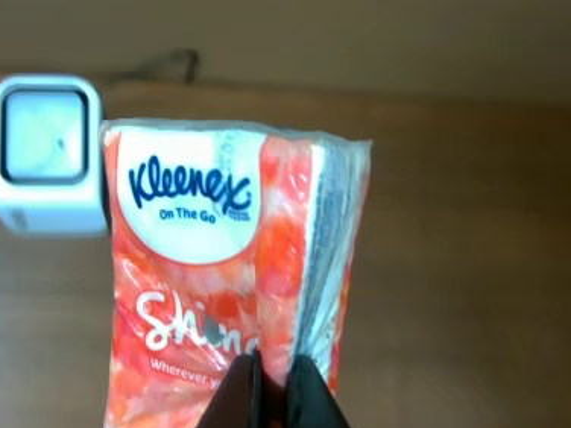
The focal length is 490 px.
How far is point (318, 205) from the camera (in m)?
0.083
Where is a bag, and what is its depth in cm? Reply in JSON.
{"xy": [237, 193], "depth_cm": 8.9}
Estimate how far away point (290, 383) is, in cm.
7.9
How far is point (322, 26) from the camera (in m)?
0.464
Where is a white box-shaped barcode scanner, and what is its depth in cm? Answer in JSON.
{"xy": [47, 188], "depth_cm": 40.7}
